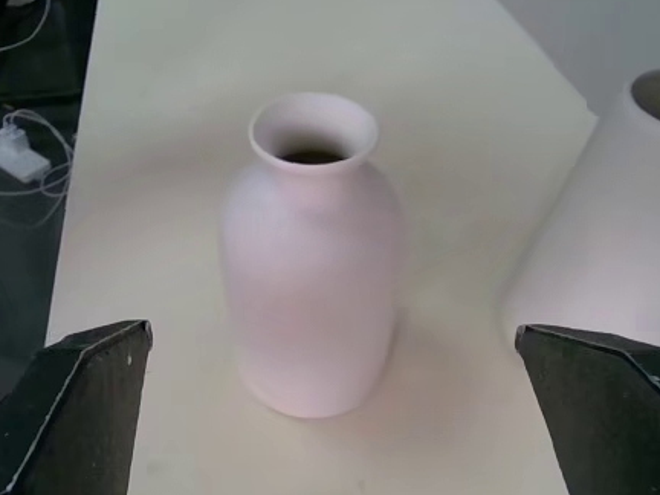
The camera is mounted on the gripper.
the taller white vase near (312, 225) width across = 7.2 cm.
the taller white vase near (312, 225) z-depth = 21.5 cm.
